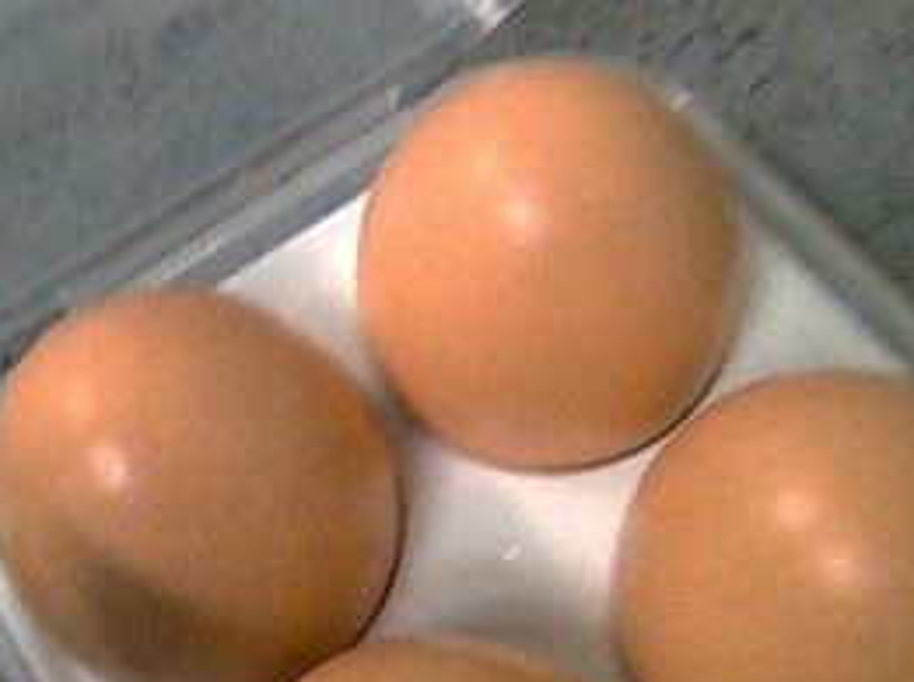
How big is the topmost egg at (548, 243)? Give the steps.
Actual size ≈ 4.3 cm
Opposite edges: (548, 61), (548, 466)
Apparent size = 466 − 61 = 405 px
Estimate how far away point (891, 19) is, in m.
0.22
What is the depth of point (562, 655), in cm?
14.0
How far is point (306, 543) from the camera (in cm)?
13.6
